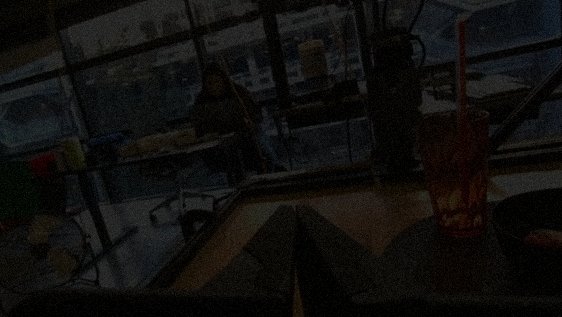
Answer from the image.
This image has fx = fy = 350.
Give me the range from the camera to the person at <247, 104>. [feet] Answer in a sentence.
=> Relative to the camera, the person at <247, 104> sits at a depth of 8.4 ft.
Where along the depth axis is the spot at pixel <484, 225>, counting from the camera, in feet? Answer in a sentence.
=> The camera is separated from the spot at pixel <484, 225> by 1.6 ft.
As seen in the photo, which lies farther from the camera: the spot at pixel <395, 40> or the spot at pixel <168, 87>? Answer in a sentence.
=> Ranking the spot at pixel <395, 40> and the spot at pixel <168, 87> by depth, the farther comes out as the spot at pixel <168, 87>.
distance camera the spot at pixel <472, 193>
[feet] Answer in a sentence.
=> Measured from the camera, the spot at pixel <472, 193> is 1.6 ft away.
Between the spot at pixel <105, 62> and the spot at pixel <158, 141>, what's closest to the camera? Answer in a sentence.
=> Looking at the spot at pixel <105, 62> and the spot at pixel <158, 141>, what sits nearer the lens is the spot at pixel <158, 141>.
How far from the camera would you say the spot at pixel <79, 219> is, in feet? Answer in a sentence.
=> In camera coordinates, the spot at pixel <79, 219> has a depth of 10.5 ft.
